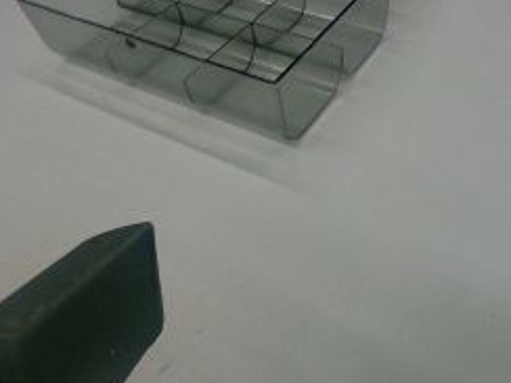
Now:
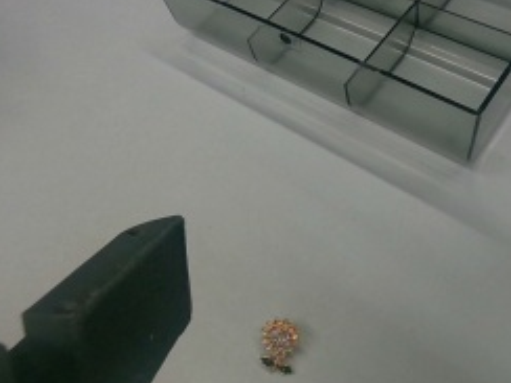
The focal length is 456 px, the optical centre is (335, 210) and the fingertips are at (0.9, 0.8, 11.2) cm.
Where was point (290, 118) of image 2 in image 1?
[146, 120]
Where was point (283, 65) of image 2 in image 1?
[143, 79]
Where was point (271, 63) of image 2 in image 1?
[131, 78]
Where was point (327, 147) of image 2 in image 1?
[177, 140]
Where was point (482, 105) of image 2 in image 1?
[279, 77]
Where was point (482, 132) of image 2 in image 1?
[296, 113]
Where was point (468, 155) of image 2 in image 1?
[286, 134]
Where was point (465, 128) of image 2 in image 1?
[275, 104]
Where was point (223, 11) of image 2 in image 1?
[86, 31]
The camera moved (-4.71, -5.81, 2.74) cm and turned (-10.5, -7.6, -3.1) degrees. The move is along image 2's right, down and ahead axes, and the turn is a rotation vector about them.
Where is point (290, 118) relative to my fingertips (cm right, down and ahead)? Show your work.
Match in image 1: (146, 120)
Lens distortion: small
With the camera's turn undone = (146, 120) rotated by (10.5, 7.6, 3.1) degrees = (213, 26)
Shift in y = 26 - 118 = -92 px
Pixels from centre = 26 - 210 = -184 px
Depth = (focal length × move down - pixels from centre × move ahead) / shift = (456 × (-5.81) - (-184) × 2.74) / (-92) = (-2649.36 - (-504.16)) / (-92) = -2145.2 / (-92) = 23.3 cm
Right of the camera = (x - centre x) × depth / focal length = (290 - 335) × 23.3 / 456 = -2.3 cm
Down from the camera = (y - centre y) × depth / focal length = (118 - 210) × 23.3 / 456 = -4.7 cm
Offset = (right, down, depth) - fingertips = (-2.3, -4.7, 23.3) - (0.9, 0.8, 11.2) = (-3.2, -5.5, 12.1) cm
If I closed now, would that point be between the fingertips? no
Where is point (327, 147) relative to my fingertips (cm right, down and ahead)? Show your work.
Match in image 1: (177, 140)
Lens distortion: small
With the camera's turn undone = (177, 140) rotated by (10.5, 7.6, 3.1) degrees = (243, 48)
Shift in y = 48 - 147 = -99 px
Pixels from centre = 48 - 210 = -162 px
Depth = (focal length × move down - pixels from centre × move ahead) / shift = (456 × (-5.81) - (-162) × 2.74) / (-99) = (-2649.36 - (-443.88)) / (-99) = -2205.48 / (-99) = 22.3 cm
Right of the camera = (x - centre x) × depth / focal length = (327 - 335) × 22.3 / 456 = -0.4 cm
Down from the camera = (y - centre y) × depth / focal length = (147 - 210) × 22.3 / 456 = -3.1 cm
Offset = (right, down, depth) - fingertips = (-0.4, -3.1, 22.3) - (0.9, 0.8, 11.2) = (-1.3, -3.9, 11.1) cm
If I closed now, would that point be between the fingertips? no
